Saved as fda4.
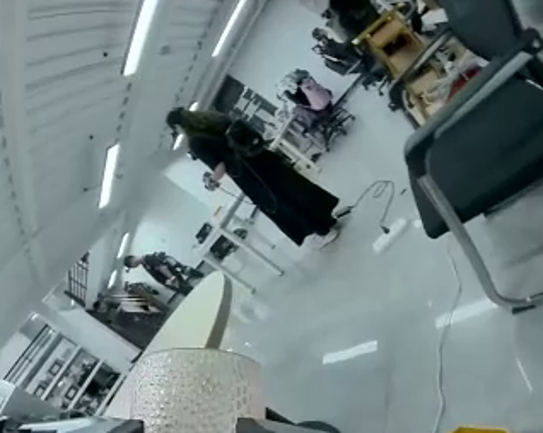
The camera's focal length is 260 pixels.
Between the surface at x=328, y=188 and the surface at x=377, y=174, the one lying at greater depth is the surface at x=328, y=188.
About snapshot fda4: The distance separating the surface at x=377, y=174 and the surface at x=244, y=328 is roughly 6 ft.
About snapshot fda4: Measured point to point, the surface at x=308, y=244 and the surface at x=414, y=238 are 4 ft apart.
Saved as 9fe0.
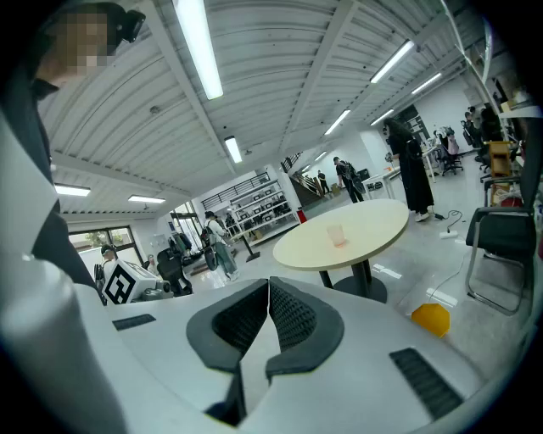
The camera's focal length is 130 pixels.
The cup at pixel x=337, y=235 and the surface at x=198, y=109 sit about 7 ft from each other.
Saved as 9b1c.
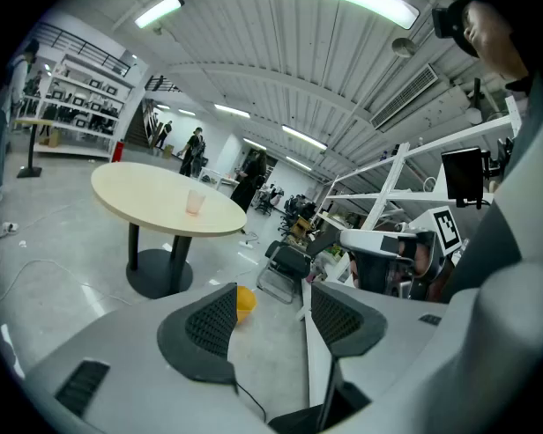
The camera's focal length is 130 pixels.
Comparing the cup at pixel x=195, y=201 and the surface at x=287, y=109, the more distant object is the surface at x=287, y=109.
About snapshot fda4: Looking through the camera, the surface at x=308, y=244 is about 8 ft away.
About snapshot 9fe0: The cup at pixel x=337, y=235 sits 2 ft from the camera.
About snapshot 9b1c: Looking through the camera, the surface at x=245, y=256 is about 6 ft away.
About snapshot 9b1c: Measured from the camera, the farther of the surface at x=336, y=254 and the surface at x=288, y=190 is the surface at x=288, y=190.
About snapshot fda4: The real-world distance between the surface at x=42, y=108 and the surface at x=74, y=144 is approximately 3 ft.
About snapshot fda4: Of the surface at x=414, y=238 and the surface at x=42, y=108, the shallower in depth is the surface at x=414, y=238.
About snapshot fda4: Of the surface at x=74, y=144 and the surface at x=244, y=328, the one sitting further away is the surface at x=74, y=144.
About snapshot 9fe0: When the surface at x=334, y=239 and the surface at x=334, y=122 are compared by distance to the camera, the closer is the surface at x=334, y=239.
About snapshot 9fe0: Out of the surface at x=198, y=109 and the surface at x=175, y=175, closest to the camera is the surface at x=198, y=109.
